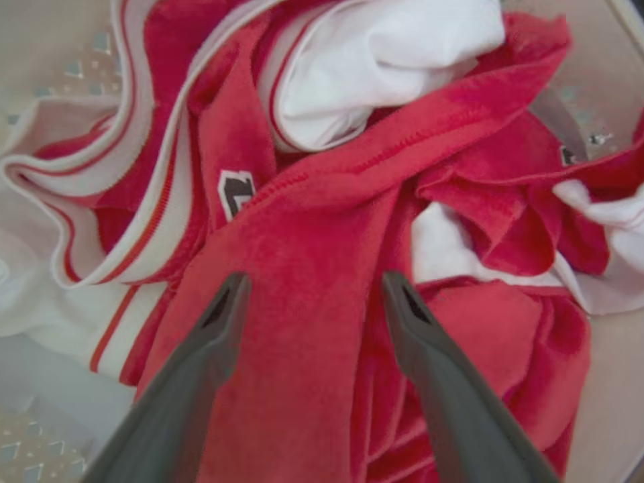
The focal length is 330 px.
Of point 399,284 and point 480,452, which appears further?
point 399,284

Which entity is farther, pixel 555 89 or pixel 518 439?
pixel 555 89

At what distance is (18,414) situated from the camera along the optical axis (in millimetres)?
136

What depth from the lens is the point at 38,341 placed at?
0.480 ft

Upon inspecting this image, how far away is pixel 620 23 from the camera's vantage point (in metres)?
0.114

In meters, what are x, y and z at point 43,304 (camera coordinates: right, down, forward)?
(-0.130, 0.029, 0.143)

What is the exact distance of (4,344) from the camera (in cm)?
14.1

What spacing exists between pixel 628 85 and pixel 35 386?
0.285 meters

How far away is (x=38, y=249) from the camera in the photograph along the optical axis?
0.449ft

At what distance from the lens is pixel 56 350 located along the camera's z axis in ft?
0.490

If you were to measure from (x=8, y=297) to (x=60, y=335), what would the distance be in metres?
0.028

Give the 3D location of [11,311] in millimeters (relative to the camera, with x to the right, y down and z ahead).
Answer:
(-141, 32, 136)

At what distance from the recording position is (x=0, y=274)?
0.130 meters

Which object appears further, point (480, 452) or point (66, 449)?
point (66, 449)

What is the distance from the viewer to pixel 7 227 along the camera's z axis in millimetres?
128

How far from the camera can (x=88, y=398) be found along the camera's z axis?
0.154 meters

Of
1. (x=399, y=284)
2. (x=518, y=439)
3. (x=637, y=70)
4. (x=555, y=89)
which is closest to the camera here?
(x=518, y=439)

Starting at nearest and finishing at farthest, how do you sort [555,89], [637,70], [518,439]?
[518,439]
[637,70]
[555,89]

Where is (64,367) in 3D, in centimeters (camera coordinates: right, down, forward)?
(-12.8, 6.3, 15.2)

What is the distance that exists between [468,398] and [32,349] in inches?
7.45

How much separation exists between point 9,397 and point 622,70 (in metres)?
0.290

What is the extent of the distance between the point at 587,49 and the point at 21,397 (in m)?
0.283
